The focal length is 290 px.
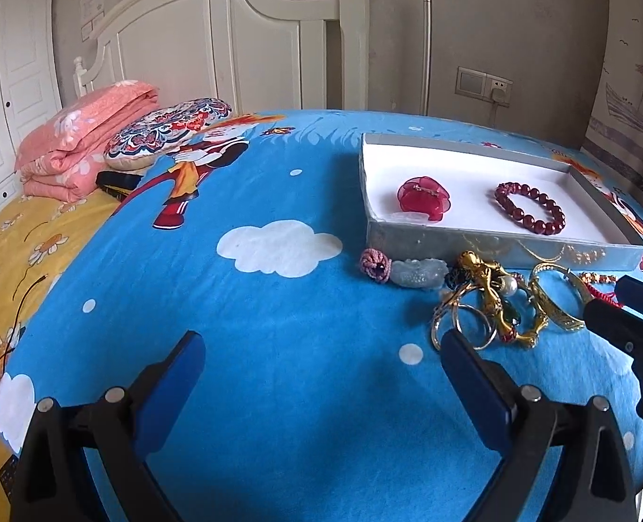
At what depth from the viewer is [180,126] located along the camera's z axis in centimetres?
54.6

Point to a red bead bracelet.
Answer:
[531,207]

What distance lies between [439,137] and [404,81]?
0.471 meters

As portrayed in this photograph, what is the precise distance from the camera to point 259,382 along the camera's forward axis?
0.127 m

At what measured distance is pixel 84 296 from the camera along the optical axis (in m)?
0.163

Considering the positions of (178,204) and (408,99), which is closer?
(178,204)

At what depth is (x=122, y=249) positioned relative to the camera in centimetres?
20.2

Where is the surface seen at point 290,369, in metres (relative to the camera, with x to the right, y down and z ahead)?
(-0.015, 0.052, 0.132)

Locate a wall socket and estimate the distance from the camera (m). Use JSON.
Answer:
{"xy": [484, 85], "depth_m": 0.620}

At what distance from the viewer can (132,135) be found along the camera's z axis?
53.6cm

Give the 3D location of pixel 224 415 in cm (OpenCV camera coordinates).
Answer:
(-4.4, 7.0, 11.3)

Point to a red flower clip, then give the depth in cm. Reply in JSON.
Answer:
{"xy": [423, 197], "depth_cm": 19.9}

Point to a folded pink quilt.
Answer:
(79, 151)

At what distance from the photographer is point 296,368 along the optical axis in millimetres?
132

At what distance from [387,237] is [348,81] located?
2.359ft

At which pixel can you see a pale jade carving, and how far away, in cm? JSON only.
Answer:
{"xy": [418, 271], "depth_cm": 16.2}

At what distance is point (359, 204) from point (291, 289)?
0.342 feet

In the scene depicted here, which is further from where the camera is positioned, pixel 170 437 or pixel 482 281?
pixel 482 281

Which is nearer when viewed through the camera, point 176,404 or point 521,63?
point 176,404

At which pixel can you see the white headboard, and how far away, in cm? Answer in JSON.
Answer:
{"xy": [210, 37], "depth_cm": 70.1}

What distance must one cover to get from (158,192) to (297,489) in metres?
0.295

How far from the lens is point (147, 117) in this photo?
65.1 centimetres

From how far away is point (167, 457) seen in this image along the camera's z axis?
0.094m
